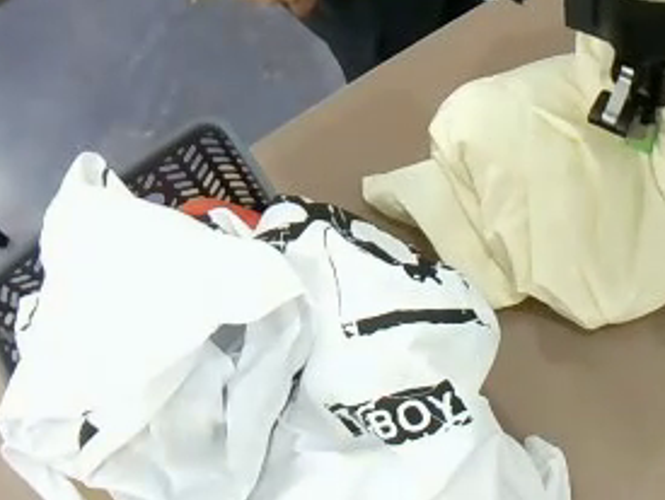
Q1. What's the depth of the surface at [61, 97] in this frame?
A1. In this image, the depth of the surface at [61, 97] is roughly 76.8 inches.

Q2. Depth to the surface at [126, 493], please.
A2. Looking through the camera, the surface at [126, 493] is about 18.0 inches away.

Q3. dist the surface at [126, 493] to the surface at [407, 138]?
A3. The Euclidean distance from the surface at [126, 493] to the surface at [407, 138] measures 14.4 inches.

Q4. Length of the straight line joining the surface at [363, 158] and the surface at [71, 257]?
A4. Measured in 3D, the distance from the surface at [363, 158] to the surface at [71, 257] is 11.3 inches.

